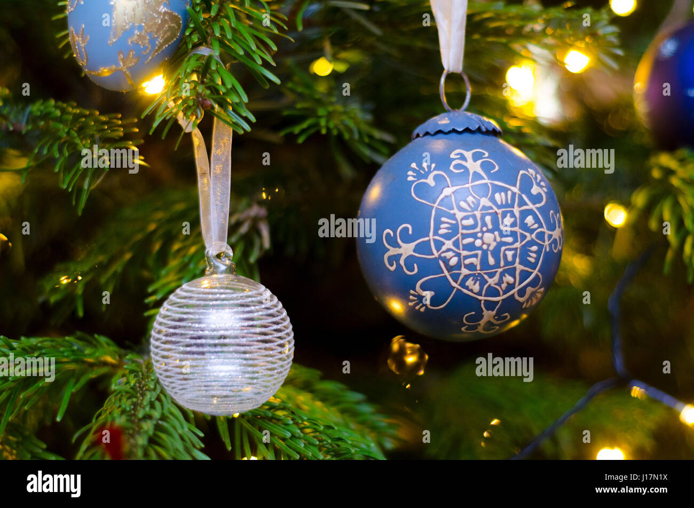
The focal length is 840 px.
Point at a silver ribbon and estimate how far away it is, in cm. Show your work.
Location: (212, 178)
Endpoints: (203, 47), (218, 251)
Size in the image = sqrt((218 - 203)**2 + (251 - 47)**2) = 205 px
Physical size ~ 7.7 cm
Distance = focal length * physical size / size in the image = 840 * 7.7 / 205 = 31.6 cm
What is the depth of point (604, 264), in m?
0.489
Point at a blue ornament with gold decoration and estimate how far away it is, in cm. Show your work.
Location: (460, 231)
Endpoints: (442, 79), (463, 339)
Size in the image = sqrt((463 - 442)**2 + (339 - 79)**2) = 261 px
Physical size ~ 10.2 cm
Distance = focal length * physical size / size in the image = 840 * 10.2 / 261 = 32.8 cm
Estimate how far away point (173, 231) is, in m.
0.370
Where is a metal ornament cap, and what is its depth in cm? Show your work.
Location: (457, 124)
Endpoints: (414, 129), (496, 123)
Size in the image = sqrt((496 - 414)**2 + (129 - 123)**2) = 82 px
Physical size ~ 3.4 cm
Distance = focal length * physical size / size in the image = 840 * 3.4 / 82 = 34.8 cm
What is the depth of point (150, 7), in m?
0.300
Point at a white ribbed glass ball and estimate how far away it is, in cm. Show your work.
Location: (222, 344)
Endpoints: (155, 369), (289, 319)
Size in the image = sqrt((289 - 155)**2 + (369 - 319)**2) = 143 px
Physical size ~ 5.1 cm
Distance = focal length * physical size / size in the image = 840 * 5.1 / 143 = 30.0 cm
